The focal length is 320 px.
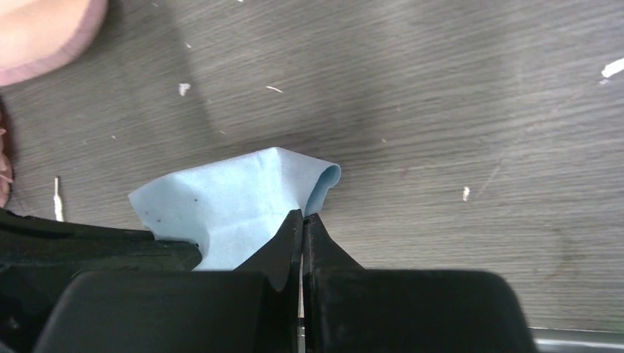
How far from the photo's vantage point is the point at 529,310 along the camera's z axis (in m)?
0.19

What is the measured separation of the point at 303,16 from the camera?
167mm

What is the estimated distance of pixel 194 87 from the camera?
0.672 ft

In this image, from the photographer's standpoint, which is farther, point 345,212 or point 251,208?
point 345,212

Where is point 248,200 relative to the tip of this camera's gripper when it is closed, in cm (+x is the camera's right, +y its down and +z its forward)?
(-2.8, -0.8, 1.8)

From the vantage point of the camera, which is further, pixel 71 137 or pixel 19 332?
pixel 71 137

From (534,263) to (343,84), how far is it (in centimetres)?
14.9

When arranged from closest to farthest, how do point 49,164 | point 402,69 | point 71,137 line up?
point 402,69 < point 71,137 < point 49,164

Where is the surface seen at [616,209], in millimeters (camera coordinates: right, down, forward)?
(153, 15, 156)

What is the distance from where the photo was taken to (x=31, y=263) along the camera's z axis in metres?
0.12

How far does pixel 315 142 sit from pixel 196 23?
0.326ft

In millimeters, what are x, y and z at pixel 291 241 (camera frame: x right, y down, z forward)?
(-5, 20, 103)

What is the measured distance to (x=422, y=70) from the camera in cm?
15.9

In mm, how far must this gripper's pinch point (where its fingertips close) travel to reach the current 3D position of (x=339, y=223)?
66

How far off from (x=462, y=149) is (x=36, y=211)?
1.280 feet

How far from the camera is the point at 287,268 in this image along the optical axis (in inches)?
3.17

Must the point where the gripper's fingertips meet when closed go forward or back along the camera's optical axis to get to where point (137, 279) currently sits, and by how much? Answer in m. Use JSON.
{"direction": "back", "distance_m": 0.116}

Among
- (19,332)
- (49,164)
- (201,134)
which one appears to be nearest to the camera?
(19,332)

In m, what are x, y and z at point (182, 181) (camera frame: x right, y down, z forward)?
(-0.069, 0.000, 0.174)

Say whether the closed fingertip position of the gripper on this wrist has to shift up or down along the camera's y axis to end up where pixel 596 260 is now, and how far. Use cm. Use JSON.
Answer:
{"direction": "down", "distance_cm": 2.5}

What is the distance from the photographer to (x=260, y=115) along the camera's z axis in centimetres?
19.8

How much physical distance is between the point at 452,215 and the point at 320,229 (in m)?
0.10

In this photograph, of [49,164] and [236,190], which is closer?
[236,190]

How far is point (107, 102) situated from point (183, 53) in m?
0.08

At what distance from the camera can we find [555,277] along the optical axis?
17.8cm

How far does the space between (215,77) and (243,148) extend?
48mm

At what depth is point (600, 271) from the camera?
17.0cm
